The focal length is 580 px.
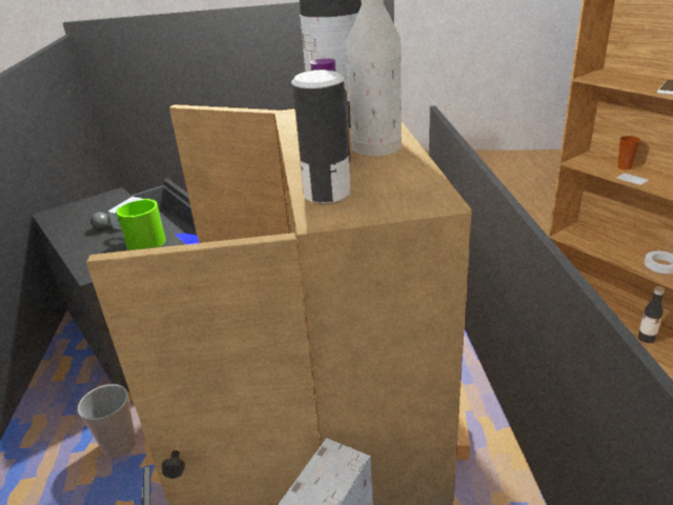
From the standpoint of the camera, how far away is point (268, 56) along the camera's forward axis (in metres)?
1.806

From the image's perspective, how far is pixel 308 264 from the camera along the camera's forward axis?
59.6cm

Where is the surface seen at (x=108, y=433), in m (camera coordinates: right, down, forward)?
(-0.401, 0.319, 1.013)

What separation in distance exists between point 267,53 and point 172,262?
138.5 cm

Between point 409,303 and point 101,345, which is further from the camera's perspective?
point 101,345

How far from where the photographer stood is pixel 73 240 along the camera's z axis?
121.1 centimetres

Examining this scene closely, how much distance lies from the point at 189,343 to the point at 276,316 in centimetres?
9.9

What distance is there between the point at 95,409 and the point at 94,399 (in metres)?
0.021

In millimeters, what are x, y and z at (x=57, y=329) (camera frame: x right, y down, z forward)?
(-681, 189, 1405)

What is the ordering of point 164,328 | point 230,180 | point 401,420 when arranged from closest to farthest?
1. point 164,328
2. point 401,420
3. point 230,180

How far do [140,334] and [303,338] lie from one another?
0.173 meters

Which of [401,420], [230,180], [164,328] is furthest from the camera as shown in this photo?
[230,180]

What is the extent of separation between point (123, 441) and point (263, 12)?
4.221 ft

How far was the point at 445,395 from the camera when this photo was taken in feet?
2.366

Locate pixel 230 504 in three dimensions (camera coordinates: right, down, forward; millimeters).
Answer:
(-140, 334, 762)

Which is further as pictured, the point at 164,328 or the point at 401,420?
the point at 401,420

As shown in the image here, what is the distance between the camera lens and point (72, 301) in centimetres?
129.8

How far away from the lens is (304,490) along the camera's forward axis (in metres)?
0.637

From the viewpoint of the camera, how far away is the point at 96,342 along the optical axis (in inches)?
46.74

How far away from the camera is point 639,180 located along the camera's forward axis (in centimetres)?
196.7

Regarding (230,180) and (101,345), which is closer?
(230,180)

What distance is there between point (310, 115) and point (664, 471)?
704 mm

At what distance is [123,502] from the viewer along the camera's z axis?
972 mm
